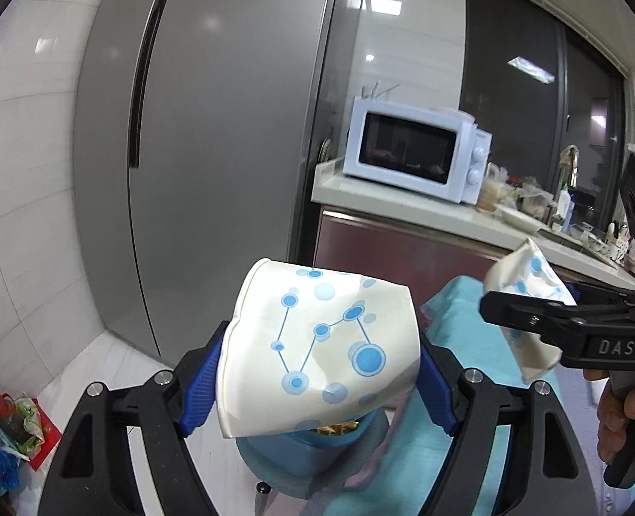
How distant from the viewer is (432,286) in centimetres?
65.6

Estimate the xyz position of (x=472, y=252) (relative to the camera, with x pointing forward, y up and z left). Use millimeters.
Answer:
(594, 13, -396)

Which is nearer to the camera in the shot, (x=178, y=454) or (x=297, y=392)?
(x=178, y=454)

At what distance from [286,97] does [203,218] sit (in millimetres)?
367

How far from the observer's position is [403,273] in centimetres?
66.0

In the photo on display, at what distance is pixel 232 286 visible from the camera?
0.711 m

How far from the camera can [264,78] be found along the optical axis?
0.468 m

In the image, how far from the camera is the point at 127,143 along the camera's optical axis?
0.585m

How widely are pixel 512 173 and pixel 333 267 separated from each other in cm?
114.5

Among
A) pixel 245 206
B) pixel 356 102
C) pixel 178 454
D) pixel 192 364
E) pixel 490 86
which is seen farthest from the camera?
pixel 490 86

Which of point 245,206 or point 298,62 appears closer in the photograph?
point 298,62

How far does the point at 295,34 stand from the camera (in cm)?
41.3

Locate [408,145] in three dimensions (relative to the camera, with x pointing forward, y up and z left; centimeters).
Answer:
(70.5, 33.5, -27.0)

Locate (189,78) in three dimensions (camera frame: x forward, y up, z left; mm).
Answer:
(485, 444, 317)

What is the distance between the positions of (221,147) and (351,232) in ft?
1.241

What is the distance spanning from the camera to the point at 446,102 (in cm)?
92.8

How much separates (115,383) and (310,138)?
4.109ft

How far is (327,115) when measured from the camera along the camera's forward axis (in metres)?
0.621

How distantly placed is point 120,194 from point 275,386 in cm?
88.5

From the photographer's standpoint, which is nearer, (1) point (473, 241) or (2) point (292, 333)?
(2) point (292, 333)

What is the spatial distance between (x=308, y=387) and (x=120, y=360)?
4.439 feet

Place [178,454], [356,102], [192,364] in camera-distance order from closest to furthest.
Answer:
[178,454] → [192,364] → [356,102]

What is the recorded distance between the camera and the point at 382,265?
0.665m
